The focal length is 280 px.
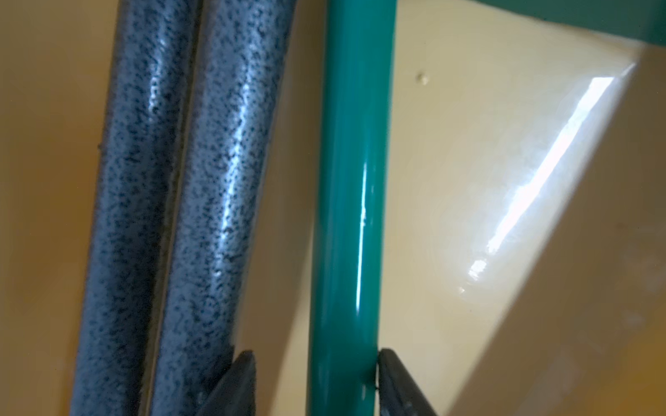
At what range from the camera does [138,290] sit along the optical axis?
82 mm

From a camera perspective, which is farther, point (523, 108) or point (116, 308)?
point (523, 108)

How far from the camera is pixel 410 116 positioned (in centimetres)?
11.4

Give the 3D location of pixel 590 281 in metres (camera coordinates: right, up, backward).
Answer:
(0.106, -0.029, -0.124)

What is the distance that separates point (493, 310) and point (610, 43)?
0.104 meters

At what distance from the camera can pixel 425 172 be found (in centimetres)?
11.9

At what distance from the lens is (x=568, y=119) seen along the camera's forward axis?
11.0cm

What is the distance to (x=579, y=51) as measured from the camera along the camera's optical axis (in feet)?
0.341

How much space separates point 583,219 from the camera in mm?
118

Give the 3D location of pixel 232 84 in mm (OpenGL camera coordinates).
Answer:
(-25, 28, -67)

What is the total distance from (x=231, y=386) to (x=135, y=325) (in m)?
0.036

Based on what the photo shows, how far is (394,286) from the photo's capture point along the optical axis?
0.134 meters

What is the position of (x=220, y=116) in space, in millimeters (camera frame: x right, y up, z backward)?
(-28, 21, -68)

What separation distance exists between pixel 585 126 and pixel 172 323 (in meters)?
0.152

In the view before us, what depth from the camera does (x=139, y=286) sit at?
0.082 meters

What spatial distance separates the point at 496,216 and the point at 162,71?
13.0 centimetres

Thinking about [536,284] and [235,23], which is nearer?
[235,23]

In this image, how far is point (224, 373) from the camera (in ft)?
0.266

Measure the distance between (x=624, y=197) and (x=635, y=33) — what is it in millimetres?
54

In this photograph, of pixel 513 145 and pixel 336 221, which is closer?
pixel 336 221
